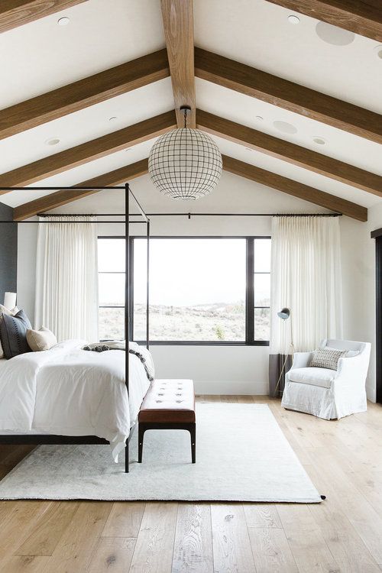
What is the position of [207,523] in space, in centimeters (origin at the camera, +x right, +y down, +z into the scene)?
(10, 139, 275)

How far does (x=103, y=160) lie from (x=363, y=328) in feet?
13.1

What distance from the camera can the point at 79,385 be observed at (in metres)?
3.47

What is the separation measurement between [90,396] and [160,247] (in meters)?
3.52

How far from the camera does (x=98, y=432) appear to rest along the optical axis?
3428 mm

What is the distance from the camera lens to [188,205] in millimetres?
6523

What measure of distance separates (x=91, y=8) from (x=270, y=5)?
1.13 m

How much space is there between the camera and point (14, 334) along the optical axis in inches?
154

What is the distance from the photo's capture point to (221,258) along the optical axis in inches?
263

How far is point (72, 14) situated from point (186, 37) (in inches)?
31.2

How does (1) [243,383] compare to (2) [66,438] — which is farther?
(1) [243,383]

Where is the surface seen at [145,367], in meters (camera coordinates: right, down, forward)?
(-0.43, 0.78, 4.49)

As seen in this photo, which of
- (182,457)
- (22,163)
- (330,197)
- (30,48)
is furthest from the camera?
(330,197)

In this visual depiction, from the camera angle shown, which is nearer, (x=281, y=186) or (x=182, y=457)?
(x=182, y=457)

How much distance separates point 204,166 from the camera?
331 cm

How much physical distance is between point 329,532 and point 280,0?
2.97m

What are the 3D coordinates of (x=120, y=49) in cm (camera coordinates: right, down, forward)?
(-54, -182, 360)

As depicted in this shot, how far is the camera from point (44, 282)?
6.38 m

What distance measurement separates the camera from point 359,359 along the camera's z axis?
17.5 feet

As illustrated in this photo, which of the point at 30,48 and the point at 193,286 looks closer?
the point at 30,48

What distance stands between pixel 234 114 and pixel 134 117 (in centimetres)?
104

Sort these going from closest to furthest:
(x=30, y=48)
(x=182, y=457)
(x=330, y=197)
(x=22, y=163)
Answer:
(x=30, y=48) → (x=182, y=457) → (x=22, y=163) → (x=330, y=197)

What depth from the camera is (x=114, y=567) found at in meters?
2.31
